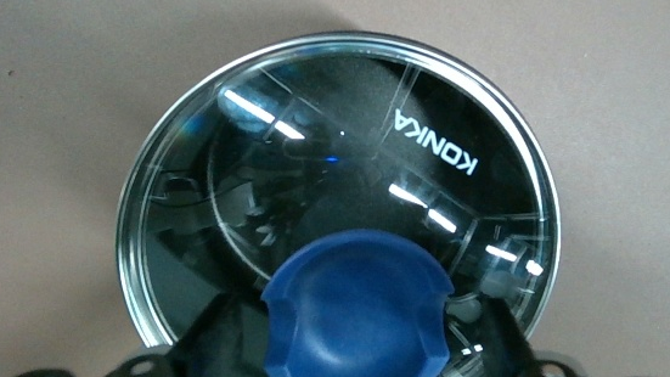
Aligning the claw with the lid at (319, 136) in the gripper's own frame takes 2.4 centimetres left and 6.4 centimetres up.
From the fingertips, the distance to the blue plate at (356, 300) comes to 2.9 centimetres.
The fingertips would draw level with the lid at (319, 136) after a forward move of 6.3 centimetres.
